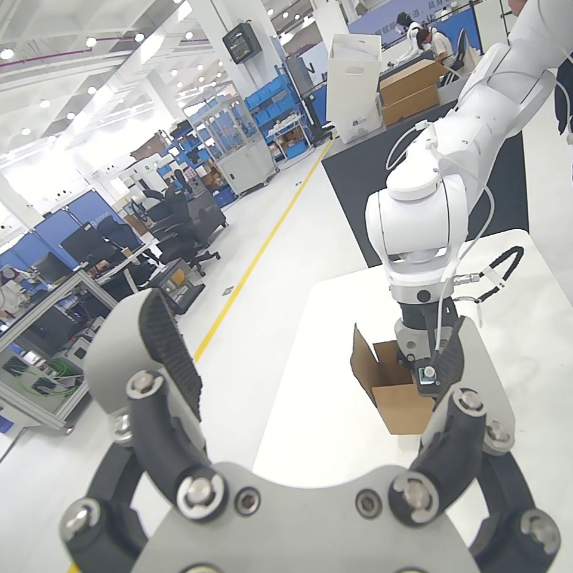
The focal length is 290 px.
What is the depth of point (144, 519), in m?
1.370
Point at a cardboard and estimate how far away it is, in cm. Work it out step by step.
Pixel: (425, 99)
Edges: (382, 117), (438, 92)
Span in the image = √((438 − 382)² + (117 − 92)²) = 61 px
Real span ≈ 21.2 cm
Depth = focal length × real span ÷ span in the image = 290 × 21.2 ÷ 61 = 100.8 cm
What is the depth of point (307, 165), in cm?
551.9
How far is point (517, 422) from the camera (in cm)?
40.2
